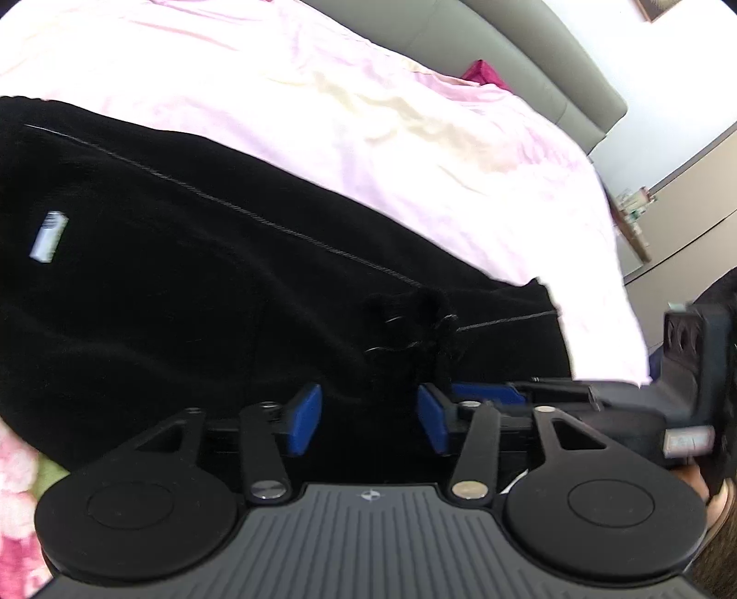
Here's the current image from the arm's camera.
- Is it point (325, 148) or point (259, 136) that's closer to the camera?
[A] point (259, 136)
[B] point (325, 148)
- [A] point (259, 136)
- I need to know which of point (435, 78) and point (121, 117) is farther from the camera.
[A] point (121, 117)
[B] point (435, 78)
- [B] point (435, 78)
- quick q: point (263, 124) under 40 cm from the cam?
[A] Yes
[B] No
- [A] Yes
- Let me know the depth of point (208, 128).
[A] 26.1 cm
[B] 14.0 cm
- [A] 26.1 cm
